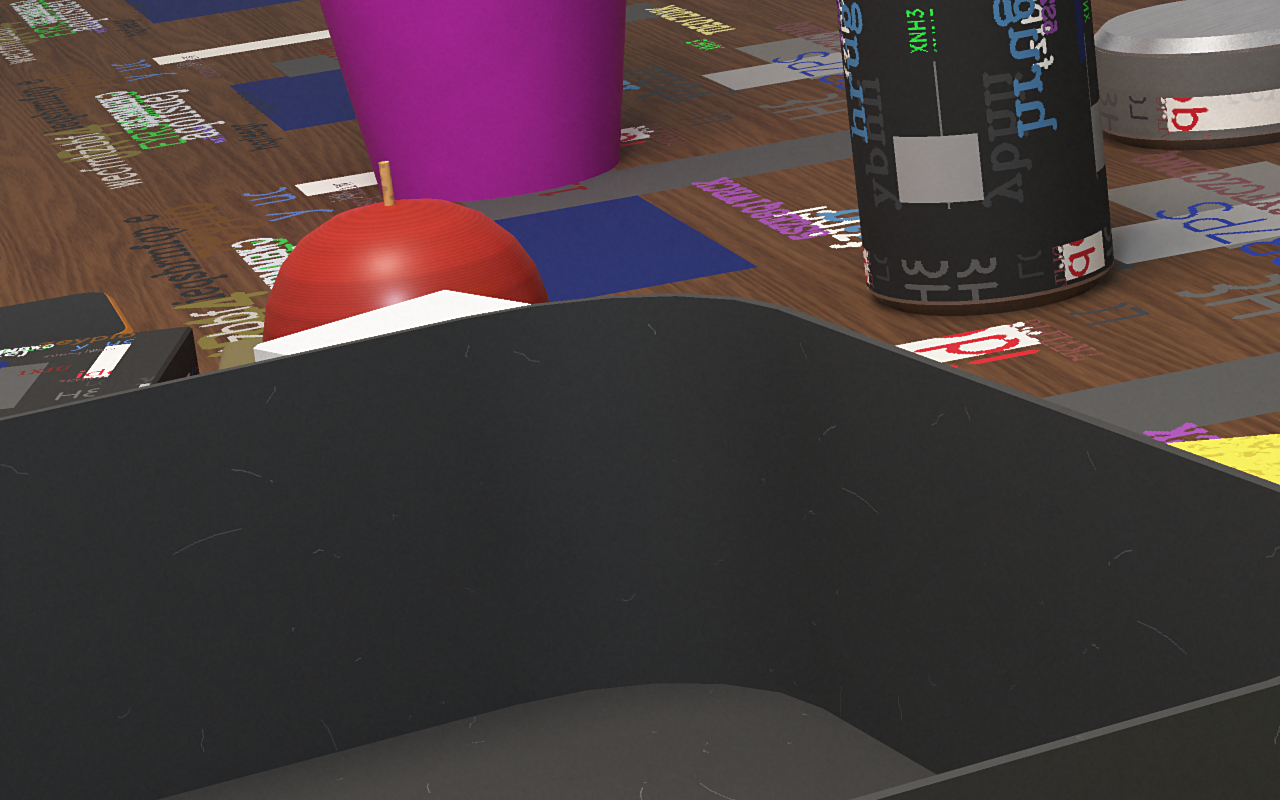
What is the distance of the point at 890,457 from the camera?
583 millimetres

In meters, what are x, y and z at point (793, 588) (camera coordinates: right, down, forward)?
(0.028, 0.034, 0.629)

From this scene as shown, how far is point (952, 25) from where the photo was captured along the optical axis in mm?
889

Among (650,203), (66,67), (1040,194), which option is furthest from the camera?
(66,67)

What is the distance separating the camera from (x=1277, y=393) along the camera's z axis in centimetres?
80.6

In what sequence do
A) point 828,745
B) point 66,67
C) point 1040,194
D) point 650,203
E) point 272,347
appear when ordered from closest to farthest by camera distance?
point 828,745 → point 272,347 → point 1040,194 → point 650,203 → point 66,67

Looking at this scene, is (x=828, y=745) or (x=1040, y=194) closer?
(x=828, y=745)

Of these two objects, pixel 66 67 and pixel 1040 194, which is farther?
pixel 66 67

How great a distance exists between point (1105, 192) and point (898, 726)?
347mm

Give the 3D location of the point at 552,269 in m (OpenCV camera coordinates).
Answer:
(-0.026, -0.038, 1.029)

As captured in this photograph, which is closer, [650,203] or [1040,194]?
[1040,194]

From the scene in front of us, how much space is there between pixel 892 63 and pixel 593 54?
0.259m

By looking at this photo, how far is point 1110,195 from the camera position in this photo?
1034mm

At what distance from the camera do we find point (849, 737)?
615mm

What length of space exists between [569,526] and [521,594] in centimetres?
1.5

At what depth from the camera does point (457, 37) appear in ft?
3.681

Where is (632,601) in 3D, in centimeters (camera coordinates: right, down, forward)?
(-0.1, 3.7, 65.1)

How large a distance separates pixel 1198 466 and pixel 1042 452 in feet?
0.147

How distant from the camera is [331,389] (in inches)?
24.66

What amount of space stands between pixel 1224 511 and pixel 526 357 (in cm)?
18.4

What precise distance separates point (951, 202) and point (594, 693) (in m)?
0.283

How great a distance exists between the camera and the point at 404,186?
115.5 cm

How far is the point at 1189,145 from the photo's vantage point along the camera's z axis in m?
1.080
